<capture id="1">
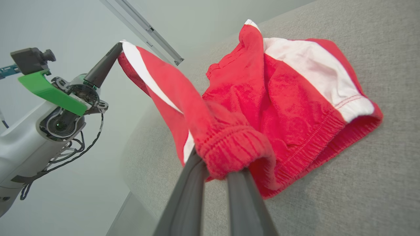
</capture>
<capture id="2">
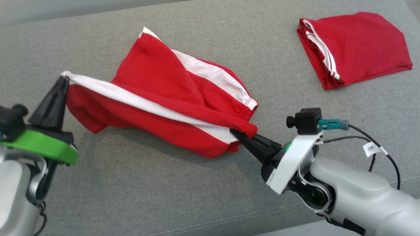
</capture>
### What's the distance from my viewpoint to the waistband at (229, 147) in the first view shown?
7.4 cm

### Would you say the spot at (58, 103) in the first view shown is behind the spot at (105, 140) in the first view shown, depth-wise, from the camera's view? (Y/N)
N

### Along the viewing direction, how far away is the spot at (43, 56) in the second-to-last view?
22.6 cm

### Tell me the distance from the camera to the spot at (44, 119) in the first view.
23.5 cm

